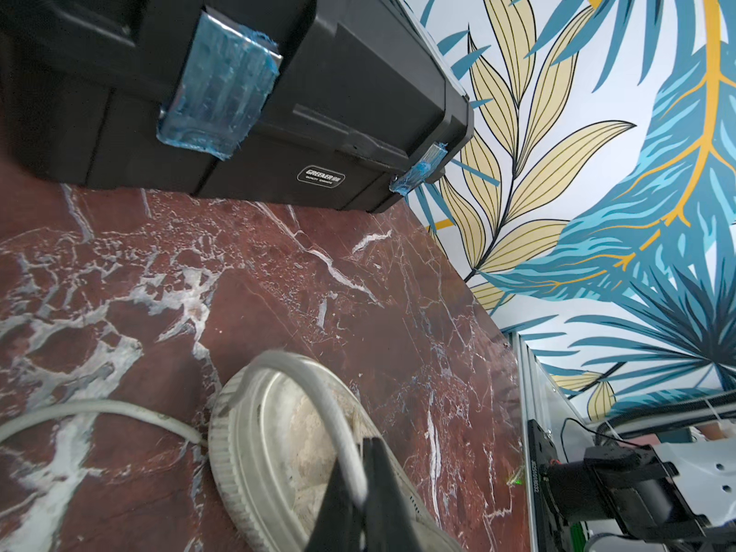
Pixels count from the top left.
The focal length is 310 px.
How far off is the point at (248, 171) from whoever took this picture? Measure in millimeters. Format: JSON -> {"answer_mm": 250}
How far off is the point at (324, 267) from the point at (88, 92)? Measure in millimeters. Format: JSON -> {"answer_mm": 222}
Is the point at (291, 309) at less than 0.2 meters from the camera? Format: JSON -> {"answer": false}
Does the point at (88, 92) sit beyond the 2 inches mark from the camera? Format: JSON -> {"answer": true}
